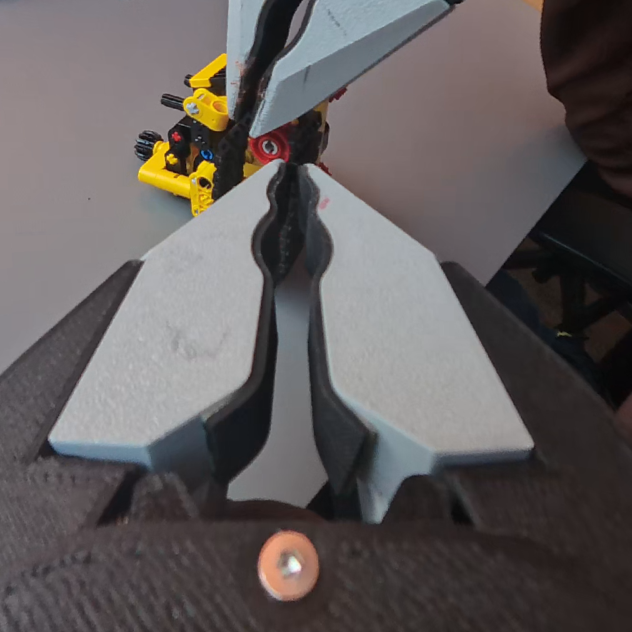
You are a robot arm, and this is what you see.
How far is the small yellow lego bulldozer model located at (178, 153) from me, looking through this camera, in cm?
17.9 cm
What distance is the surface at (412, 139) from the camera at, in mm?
291 mm
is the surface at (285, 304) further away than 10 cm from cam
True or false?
True
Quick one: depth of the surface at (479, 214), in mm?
279 mm
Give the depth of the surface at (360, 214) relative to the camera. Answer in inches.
4.2 in
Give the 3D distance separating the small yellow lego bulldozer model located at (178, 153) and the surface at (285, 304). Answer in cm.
7.2 cm
